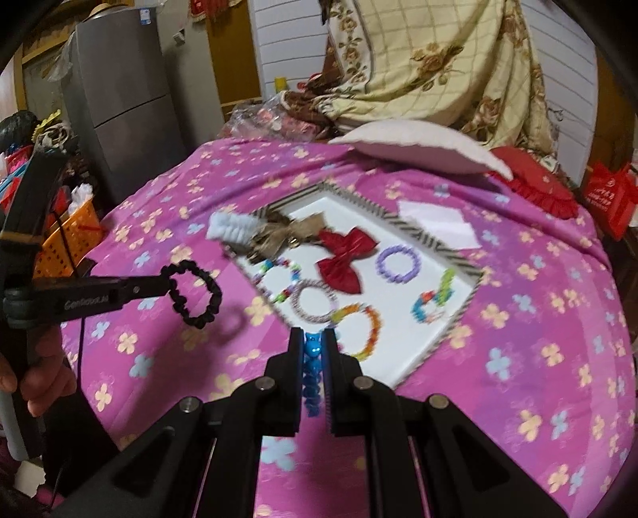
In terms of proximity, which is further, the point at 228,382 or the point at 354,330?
the point at 354,330

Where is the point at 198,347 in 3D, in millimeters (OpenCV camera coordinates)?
(-134, 91, 269)

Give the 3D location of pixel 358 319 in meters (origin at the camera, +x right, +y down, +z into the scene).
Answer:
(0.059, 0.054, 0.276)

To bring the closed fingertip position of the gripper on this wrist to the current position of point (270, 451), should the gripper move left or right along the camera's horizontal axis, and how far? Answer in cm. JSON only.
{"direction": "left", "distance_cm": 3.7}

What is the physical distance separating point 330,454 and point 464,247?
356 millimetres

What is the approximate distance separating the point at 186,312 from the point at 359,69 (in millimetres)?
1113

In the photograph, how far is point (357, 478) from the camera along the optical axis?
15.8 centimetres

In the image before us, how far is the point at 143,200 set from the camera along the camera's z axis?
609 mm

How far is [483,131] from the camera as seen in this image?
0.643 m

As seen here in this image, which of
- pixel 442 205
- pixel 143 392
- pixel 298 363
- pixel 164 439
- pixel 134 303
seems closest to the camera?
pixel 164 439

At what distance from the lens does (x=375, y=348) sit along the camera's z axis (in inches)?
9.81

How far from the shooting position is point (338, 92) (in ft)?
2.669

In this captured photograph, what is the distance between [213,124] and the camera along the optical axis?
55.72 inches

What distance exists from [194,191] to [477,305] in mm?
667

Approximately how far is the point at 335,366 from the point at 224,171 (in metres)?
0.701

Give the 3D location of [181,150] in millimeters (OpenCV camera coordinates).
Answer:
(-836, -810, 1311)

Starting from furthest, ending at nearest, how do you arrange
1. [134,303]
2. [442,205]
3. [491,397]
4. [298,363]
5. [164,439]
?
[442,205]
[134,303]
[491,397]
[298,363]
[164,439]

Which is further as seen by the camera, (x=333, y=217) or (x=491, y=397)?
(x=333, y=217)

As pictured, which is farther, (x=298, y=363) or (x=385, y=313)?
(x=385, y=313)

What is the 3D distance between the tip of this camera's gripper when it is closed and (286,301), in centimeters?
17.5

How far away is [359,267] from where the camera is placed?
0.332 metres

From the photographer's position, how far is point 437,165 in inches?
18.57

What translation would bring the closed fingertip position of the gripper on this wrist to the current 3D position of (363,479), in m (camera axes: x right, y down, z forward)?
(0.049, 0.149, 0.028)

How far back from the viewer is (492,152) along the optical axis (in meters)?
0.575

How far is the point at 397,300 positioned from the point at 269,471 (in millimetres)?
242

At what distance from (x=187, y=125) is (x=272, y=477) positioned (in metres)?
2.057

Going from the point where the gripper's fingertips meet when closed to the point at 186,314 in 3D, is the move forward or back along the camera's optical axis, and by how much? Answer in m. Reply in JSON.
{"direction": "forward", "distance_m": 0.082}
